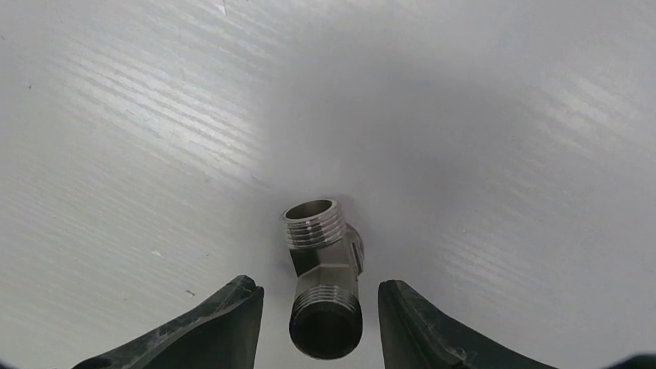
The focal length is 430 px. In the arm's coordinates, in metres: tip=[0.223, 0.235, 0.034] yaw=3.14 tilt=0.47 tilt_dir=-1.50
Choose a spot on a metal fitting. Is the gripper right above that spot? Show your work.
Metal fitting: at (324, 241)
Where the gripper would land: (318, 283)
Gap right in the picture ≈ 0.002 m
Gap up in the picture ≈ 0.020 m
Picture right, in the arm's axes = (cos(yaw), sin(yaw)) = (cos(3.14), sin(3.14)) = (-1.000, 0.002)
Picture up, in the arm's axes = (-sin(yaw), cos(yaw)) = (-0.002, -1.000)
Move = gap right × picture right + gap up × picture up = 0.002 × (-1.000, 0.002) + 0.020 × (-0.002, -1.000) = (-0.002, -0.020) m
Goal = tip + move = (0.223, 0.235) + (-0.002, -0.020) = (0.221, 0.215) m
Distance to move = √((-0.002)² + (-0.020)²) = 0.02010 m
Lined up (within 0.02 m)? 0.02010 ≥ 0.02, so no
